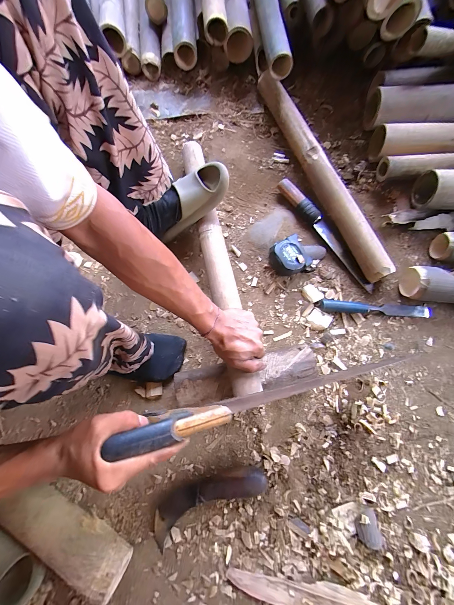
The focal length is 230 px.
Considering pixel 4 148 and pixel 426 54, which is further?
pixel 426 54

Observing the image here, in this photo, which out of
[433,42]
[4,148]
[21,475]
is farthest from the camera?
[433,42]

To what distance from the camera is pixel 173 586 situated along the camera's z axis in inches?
15.64

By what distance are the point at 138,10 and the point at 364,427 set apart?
4.081ft

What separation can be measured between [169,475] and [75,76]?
629 mm

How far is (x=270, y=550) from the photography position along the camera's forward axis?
1.343 feet

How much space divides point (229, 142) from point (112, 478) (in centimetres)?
75.7

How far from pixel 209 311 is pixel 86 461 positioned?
8.89 inches

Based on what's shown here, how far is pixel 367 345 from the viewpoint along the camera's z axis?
0.501m

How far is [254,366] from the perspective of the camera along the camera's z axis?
387 mm

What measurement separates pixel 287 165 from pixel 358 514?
788 mm

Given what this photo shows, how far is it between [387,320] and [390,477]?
0.300 meters

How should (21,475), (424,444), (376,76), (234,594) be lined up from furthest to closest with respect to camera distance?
1. (376,76)
2. (424,444)
3. (234,594)
4. (21,475)

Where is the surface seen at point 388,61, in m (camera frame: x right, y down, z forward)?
(0.439, -0.656, 0.633)

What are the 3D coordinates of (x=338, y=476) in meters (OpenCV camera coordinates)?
(0.212, 0.330, 0.442)

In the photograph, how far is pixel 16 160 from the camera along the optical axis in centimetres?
15.7

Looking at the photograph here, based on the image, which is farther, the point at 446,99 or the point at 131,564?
the point at 446,99

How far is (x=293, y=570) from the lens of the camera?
15.88 inches

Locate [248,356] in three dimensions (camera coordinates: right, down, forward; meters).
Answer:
(0.035, 0.089, 0.382)

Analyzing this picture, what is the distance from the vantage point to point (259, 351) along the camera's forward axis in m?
0.390

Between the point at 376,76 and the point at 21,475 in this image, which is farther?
the point at 376,76

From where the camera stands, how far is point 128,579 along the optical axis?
402mm

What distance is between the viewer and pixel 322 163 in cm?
56.7
